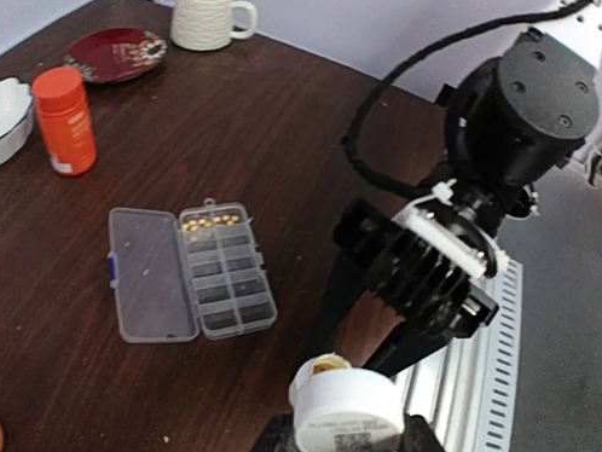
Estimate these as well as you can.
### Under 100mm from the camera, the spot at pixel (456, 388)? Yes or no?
No

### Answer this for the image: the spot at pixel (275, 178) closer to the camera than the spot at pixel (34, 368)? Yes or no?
No

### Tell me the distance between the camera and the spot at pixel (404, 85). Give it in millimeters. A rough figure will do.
About 689mm

